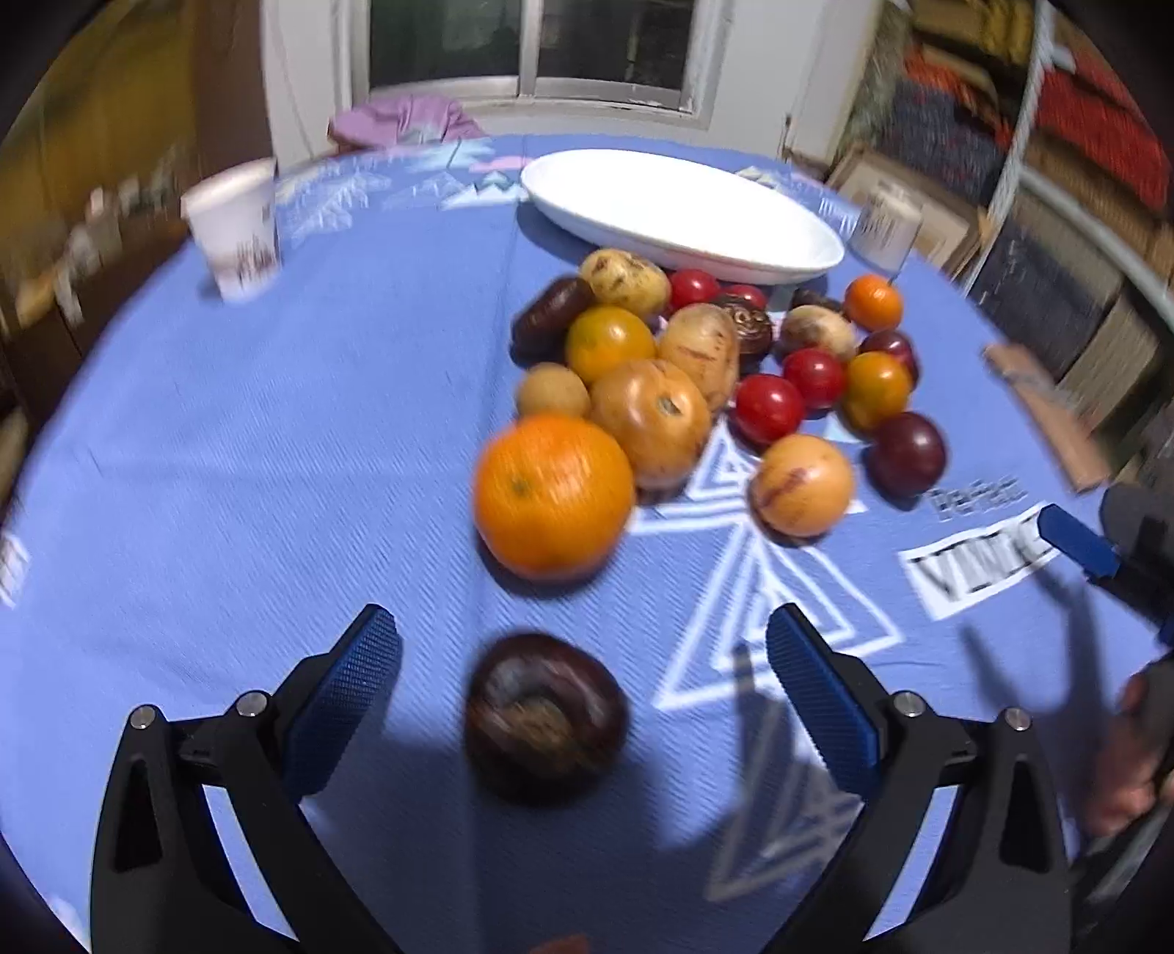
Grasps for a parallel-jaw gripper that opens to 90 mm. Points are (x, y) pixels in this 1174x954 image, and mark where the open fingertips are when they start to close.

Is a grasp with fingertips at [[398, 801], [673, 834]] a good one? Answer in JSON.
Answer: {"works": false, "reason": "slips"}

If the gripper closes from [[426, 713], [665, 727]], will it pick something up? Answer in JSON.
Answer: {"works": true}

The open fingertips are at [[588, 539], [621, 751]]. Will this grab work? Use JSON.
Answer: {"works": false, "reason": "finger_hits_object"}

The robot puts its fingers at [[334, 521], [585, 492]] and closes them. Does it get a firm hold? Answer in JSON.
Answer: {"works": false, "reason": "finger_hits_object"}

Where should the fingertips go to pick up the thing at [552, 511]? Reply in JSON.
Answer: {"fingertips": [[445, 517], [663, 534]]}

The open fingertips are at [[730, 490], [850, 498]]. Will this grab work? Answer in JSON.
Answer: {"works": true}

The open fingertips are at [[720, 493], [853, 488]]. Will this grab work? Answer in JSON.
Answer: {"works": true}

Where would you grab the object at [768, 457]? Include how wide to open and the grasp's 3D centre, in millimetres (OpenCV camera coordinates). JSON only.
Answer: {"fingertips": [[737, 449], [854, 547]], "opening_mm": 60, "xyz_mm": [81, 5, 155]}

